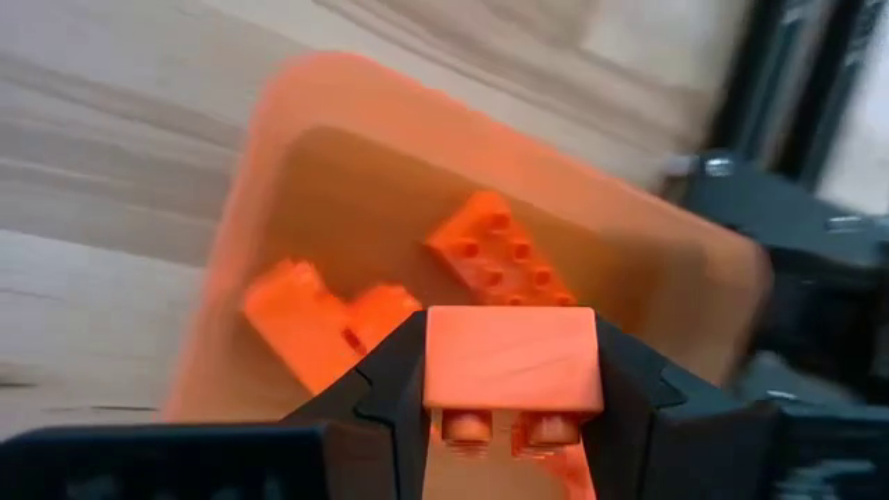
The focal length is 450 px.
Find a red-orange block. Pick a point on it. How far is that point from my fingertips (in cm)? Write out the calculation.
Where the fingertips would meet: at (497, 327), depth ≈ 10.9 cm
Red-orange block: at (479, 242), depth ≈ 17.7 cm
Forward = object depth - fingertip depth = 17.7 - 10.9 = 6.8 cm
Right of the fingertips ≈ 0.0 cm
Down from the fingertips ≈ -2.2 cm
Total distance = sqrt(forward^2 + right^2 + down^2) = sqrt(6.8^2 + 0.0^2 + (-2.2)^2) = 7.1 cm
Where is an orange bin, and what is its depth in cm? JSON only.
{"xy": [371, 154], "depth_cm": 17.7}
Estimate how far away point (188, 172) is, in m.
0.16
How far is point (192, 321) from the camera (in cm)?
16.5
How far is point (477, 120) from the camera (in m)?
0.19
